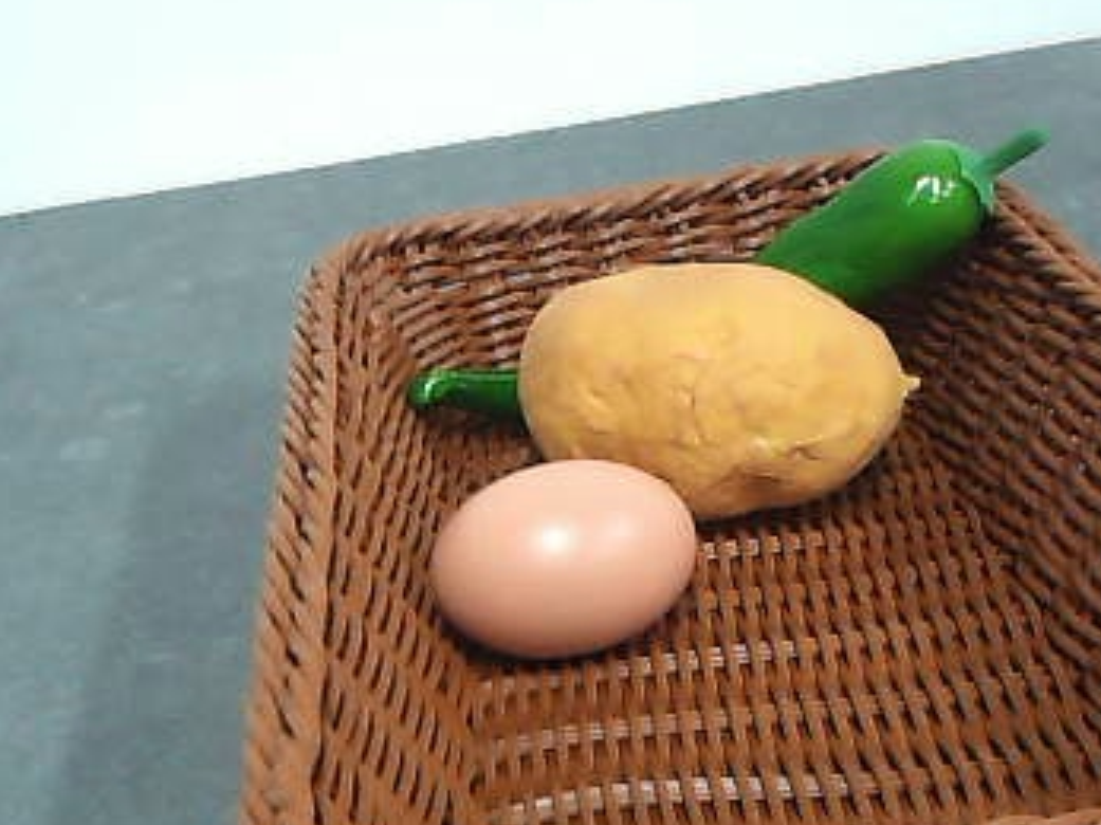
Suppose the egg at (563, 556) is centered in the frame; which way should the camera turn to center the green chili pepper at (924, 198) instead, left or right? Right.
If the photo were a map with north at the top, would the green chili pepper at (924, 198) be north of the egg at (563, 556)? Yes.
Using clock directions with 12 straight ahead, is the green chili pepper at (924, 198) nearer 3 o'clock or 9 o'clock for someone in front of the camera facing it? 9 o'clock.
Does a leftward nudge carry the wicker basket at (1045, 715) away from the centre or toward the centre of the image? Toward the centre.
